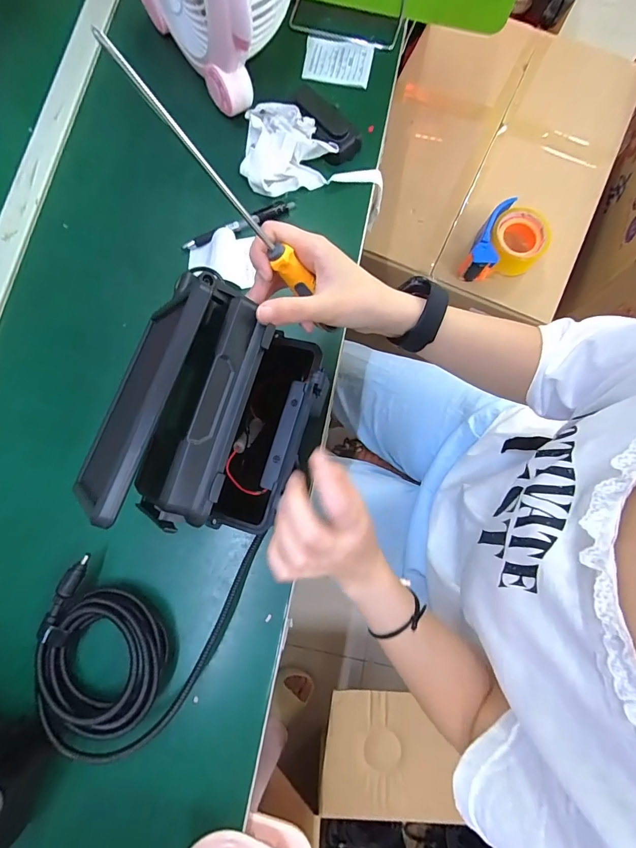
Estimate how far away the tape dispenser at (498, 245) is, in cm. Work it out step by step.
Edges: (516, 197), (459, 277)
Real size ≈ 16.5 cm
Size in the image = √((516 - 459)² + (277 - 197)²) = 98 px
Focal length ≈ 390 px
Depth = focal length × real size / size in the image = 390 × 16.5 / 98 = 65.7 cm
